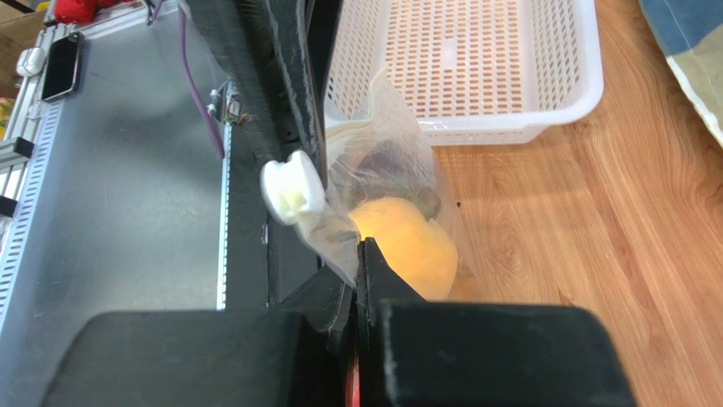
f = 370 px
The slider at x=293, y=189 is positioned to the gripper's left.
